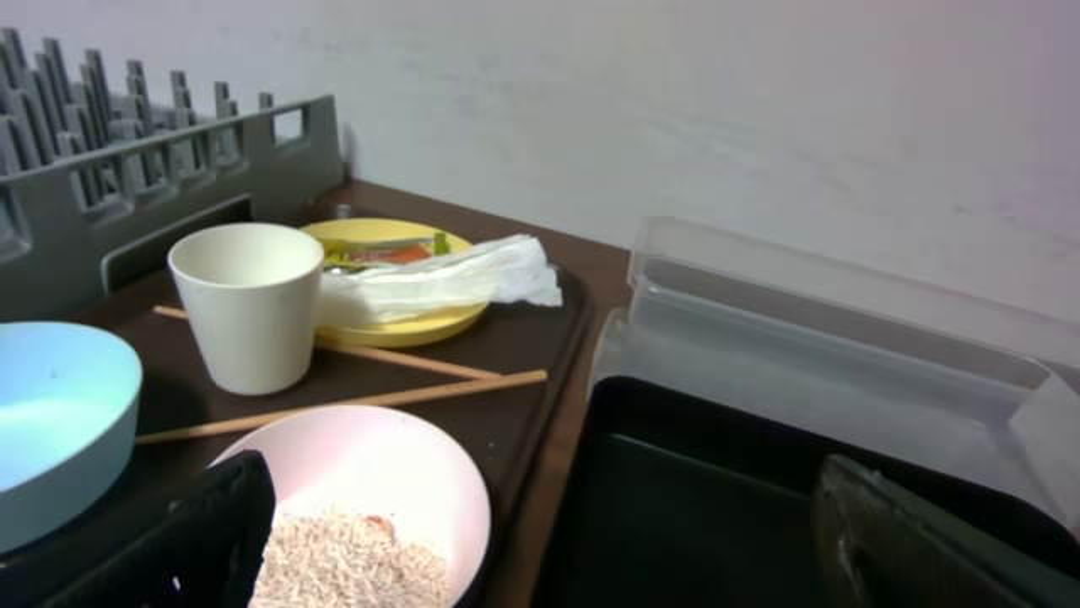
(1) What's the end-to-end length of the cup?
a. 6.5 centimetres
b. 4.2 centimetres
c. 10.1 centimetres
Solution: c.
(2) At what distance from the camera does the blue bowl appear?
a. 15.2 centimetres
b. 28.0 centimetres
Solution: b.
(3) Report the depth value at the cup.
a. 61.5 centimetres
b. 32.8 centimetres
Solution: b.
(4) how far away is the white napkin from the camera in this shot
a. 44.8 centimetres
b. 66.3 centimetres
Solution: a.
